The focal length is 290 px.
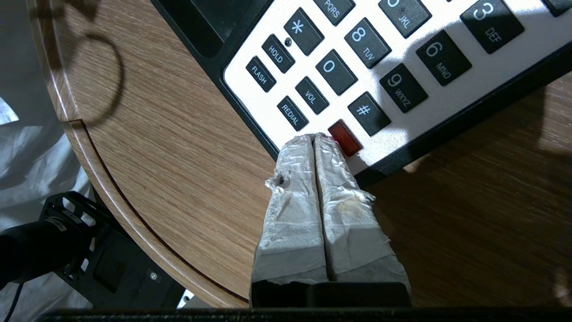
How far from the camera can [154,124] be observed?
8.24 inches

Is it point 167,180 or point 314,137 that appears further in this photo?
point 167,180

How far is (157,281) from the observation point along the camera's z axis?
17.93 inches

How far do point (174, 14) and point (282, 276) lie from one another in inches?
5.16

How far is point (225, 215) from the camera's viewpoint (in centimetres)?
20.3

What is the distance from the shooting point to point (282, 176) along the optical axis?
0.103 m

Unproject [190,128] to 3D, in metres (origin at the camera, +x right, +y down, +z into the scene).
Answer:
(-0.065, -0.025, 0.196)

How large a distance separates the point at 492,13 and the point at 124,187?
10.01 inches

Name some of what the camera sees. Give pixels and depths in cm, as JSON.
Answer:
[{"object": "red key", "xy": [344, 137], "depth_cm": 12.6}]

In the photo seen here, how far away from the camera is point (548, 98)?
112 millimetres

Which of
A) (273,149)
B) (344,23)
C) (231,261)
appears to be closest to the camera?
(344,23)

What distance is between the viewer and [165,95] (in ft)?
0.646

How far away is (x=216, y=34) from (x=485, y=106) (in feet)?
0.374

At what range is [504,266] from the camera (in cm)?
13.7

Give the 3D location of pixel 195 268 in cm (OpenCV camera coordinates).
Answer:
(-7.2, 8.4, 23.0)

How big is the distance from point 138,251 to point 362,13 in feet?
1.615

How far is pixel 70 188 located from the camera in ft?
2.079

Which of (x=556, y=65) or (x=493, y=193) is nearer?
(x=556, y=65)
